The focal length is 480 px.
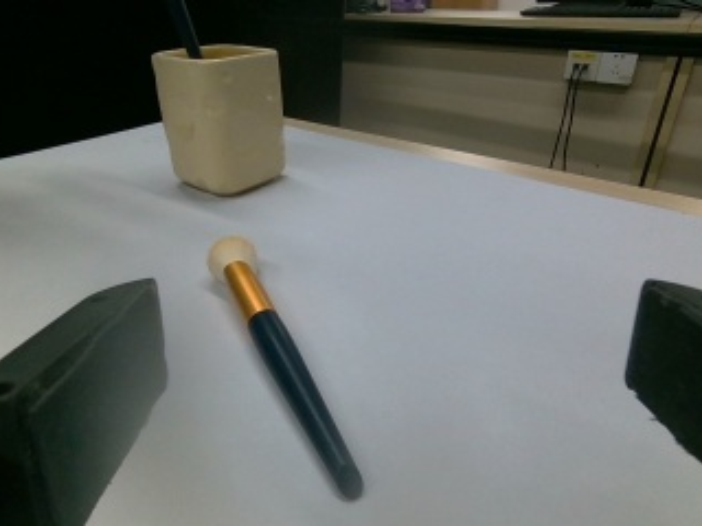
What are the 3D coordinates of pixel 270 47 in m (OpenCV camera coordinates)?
(-0.196, -0.530, 1.165)

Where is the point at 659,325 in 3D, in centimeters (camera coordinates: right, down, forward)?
(5.2, 1.0, 7.9)

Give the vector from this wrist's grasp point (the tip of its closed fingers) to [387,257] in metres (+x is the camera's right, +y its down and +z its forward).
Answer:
(0.014, -0.010, 0.196)

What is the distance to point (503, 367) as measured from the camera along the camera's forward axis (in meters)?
0.218

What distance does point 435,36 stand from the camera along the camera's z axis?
1.178 m

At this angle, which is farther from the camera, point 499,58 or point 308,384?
point 499,58

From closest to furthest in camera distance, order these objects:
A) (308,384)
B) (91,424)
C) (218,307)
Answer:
(91,424) → (308,384) → (218,307)

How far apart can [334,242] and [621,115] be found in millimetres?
1289

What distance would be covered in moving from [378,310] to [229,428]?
4.01 inches

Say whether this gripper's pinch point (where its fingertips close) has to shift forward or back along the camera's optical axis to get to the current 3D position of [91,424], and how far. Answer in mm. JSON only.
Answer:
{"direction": "back", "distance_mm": 47}

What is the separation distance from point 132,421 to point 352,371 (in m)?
0.147

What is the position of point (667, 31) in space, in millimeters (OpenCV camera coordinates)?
(595, -434, 885)

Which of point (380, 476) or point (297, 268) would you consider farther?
point (297, 268)

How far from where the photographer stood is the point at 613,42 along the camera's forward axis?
94.4 centimetres

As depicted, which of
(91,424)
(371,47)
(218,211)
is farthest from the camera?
(371,47)

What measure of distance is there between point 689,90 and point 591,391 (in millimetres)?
1348

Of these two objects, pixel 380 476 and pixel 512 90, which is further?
pixel 512 90

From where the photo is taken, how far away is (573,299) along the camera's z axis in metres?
0.265

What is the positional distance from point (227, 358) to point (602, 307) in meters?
0.199

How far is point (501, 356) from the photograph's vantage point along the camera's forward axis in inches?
8.87

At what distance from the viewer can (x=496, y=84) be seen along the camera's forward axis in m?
1.438

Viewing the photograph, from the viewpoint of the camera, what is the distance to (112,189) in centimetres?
41.9

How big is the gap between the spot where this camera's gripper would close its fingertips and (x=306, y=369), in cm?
10.3

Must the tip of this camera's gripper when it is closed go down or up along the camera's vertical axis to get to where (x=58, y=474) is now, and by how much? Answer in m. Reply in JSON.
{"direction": "down", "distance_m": 0.020}

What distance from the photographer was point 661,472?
0.557 feet

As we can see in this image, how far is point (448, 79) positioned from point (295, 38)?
544 millimetres

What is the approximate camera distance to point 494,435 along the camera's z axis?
0.186 metres
